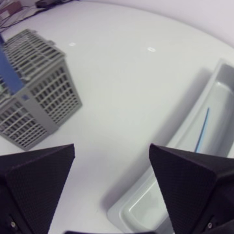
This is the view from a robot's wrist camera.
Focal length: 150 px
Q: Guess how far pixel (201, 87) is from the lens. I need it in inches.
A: 10.9 in.
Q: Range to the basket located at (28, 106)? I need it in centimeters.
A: 16.9 cm.
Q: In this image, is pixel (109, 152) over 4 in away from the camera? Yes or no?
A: Yes.
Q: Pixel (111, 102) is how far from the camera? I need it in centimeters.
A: 27.2 cm.
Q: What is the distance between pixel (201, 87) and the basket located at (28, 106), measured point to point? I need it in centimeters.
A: 31.9 cm.
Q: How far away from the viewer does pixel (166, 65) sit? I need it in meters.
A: 0.317 m.
